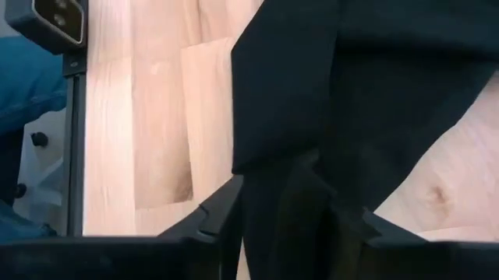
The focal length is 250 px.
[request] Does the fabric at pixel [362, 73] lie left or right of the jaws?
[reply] right
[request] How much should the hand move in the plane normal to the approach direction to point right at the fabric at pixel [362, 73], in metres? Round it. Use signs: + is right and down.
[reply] 0.07, -0.04
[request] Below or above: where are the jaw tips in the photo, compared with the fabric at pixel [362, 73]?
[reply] below
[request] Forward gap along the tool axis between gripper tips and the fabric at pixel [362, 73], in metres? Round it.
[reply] 0.09
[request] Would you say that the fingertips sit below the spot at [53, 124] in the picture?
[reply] yes
